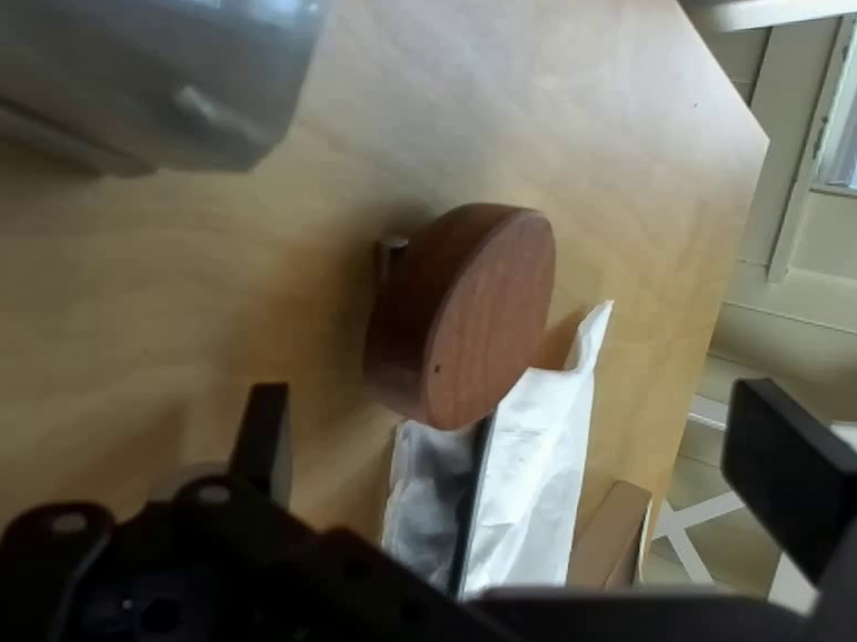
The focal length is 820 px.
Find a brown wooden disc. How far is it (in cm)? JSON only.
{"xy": [466, 290], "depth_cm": 18.4}
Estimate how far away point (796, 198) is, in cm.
113.3
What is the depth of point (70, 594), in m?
0.09
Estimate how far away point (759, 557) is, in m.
1.12
